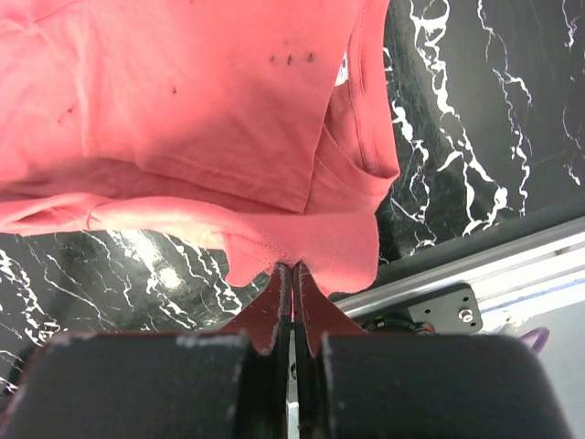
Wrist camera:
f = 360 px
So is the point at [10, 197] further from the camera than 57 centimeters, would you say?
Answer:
No.
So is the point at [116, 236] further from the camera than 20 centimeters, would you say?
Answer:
Yes.
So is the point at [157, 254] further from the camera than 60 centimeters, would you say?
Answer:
No.
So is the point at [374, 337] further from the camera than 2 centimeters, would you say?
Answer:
Yes.
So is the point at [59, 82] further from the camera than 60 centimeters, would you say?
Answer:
No.
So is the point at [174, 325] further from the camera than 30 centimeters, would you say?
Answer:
Yes.
